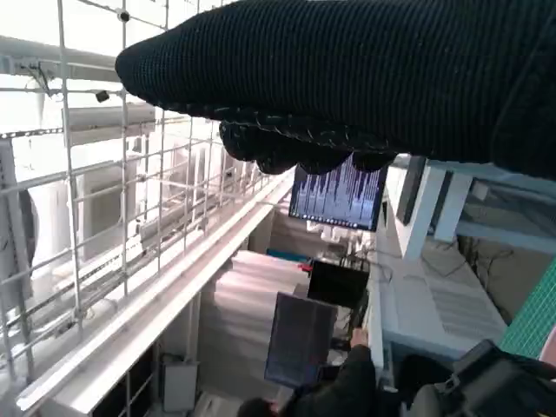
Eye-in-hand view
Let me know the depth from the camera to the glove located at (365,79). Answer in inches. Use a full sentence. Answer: Looking through the camera, the glove located at (365,79) is about 2.3 in away.
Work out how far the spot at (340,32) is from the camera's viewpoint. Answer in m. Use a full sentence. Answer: The estimated depth of the spot at (340,32) from the camera is 0.059 m.
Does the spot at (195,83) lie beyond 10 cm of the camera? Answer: No
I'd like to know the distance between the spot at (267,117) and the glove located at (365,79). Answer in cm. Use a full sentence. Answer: Between the spot at (267,117) and the glove located at (365,79), the distance is 2.0 cm.
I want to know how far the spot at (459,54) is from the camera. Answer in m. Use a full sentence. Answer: In this image, the depth of the spot at (459,54) is roughly 0.053 m.
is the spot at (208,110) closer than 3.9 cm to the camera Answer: No
